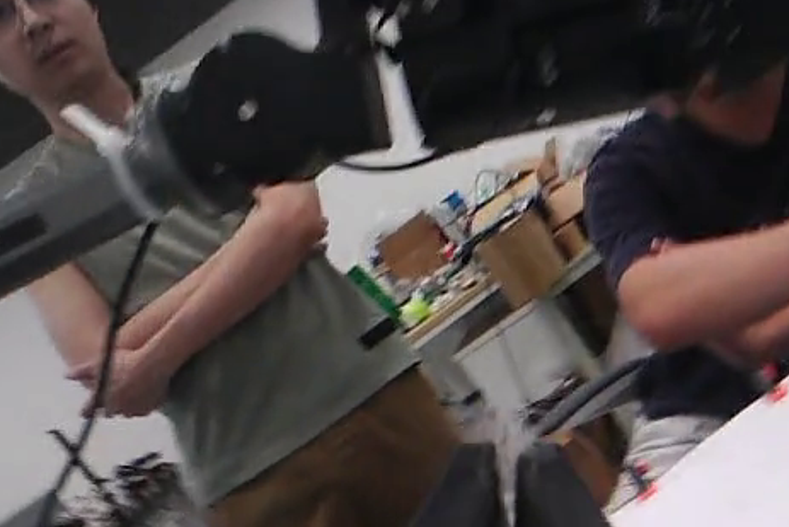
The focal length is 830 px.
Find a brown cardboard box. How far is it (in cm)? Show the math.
Location: (522, 258)
Opposite edges: (503, 228), (546, 292)
Size in pixels = sqrt((546 - 503)^2 + (292 - 228)^2) = 77 px
True size ≈ 18.1 cm
Distance from the camera = focal length * true size / size in pixels = 830 * 18.1 / 77 = 195.1 cm
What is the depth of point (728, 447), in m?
0.633
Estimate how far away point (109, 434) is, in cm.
308.6
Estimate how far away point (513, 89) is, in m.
0.287
